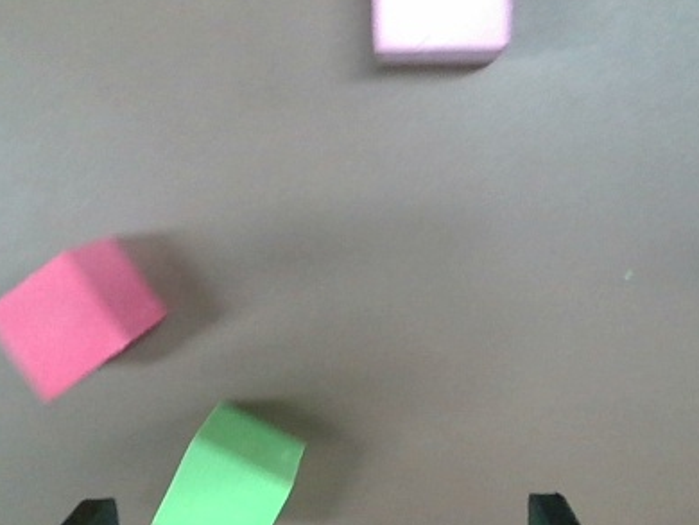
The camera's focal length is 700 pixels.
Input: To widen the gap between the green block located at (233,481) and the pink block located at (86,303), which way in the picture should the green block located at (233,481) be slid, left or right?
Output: right
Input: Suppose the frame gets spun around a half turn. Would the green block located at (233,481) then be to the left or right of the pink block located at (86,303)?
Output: left
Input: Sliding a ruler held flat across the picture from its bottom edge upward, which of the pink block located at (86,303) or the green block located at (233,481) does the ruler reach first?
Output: the green block
